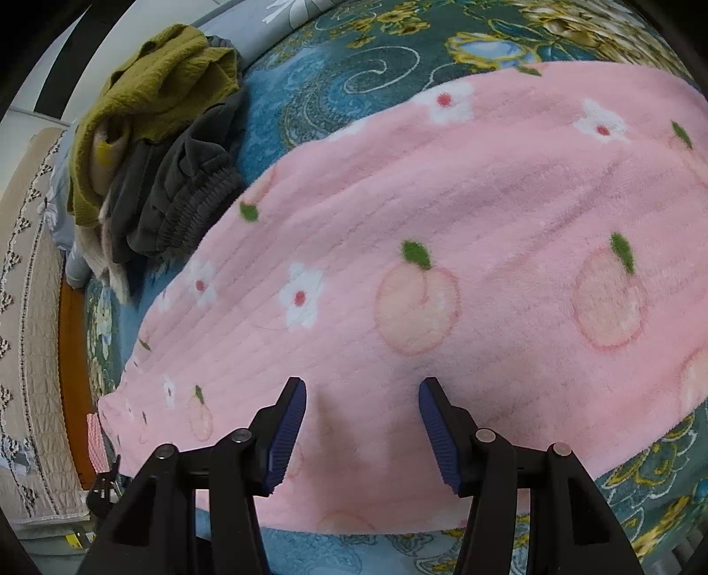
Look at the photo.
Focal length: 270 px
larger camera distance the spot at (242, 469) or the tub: not in view
the spot at (290, 203) or the spot at (524, 330) in front: spot at (524, 330)
pixel of the teal bedspread: (319, 89)
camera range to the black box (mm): not in view
the spot at (150, 469) distance from viewpoint (mm): 52
